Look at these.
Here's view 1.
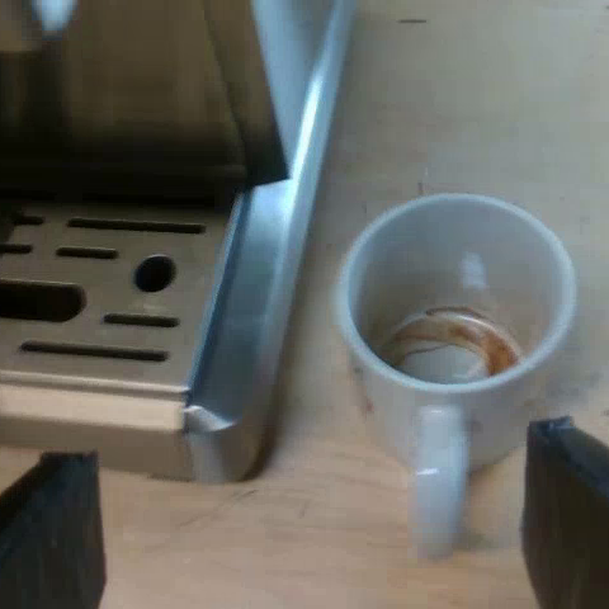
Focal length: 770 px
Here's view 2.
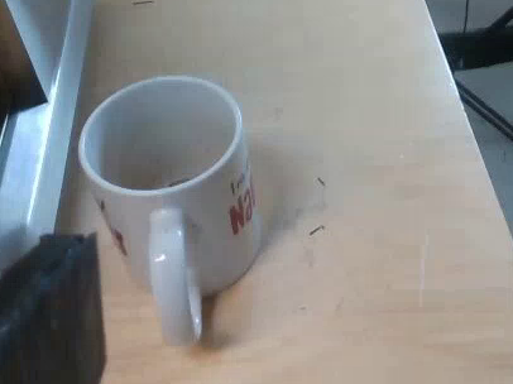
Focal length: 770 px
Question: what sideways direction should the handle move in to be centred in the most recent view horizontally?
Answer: right

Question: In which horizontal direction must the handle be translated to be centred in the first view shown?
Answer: left

